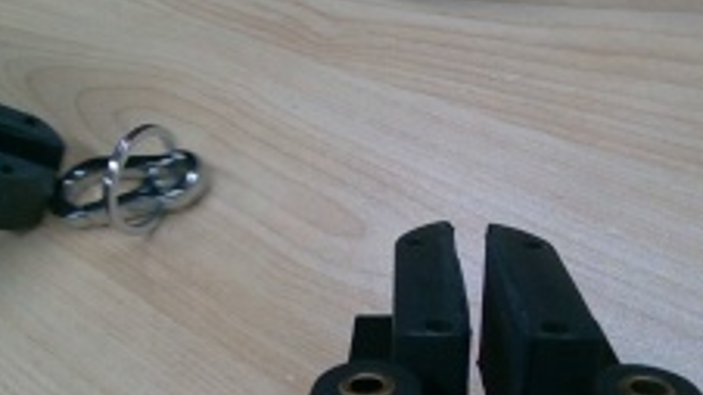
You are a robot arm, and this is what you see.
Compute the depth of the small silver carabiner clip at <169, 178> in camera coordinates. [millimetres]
189 millimetres.
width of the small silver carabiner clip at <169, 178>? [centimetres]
2.3 centimetres.
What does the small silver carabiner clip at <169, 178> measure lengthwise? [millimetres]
38 millimetres.
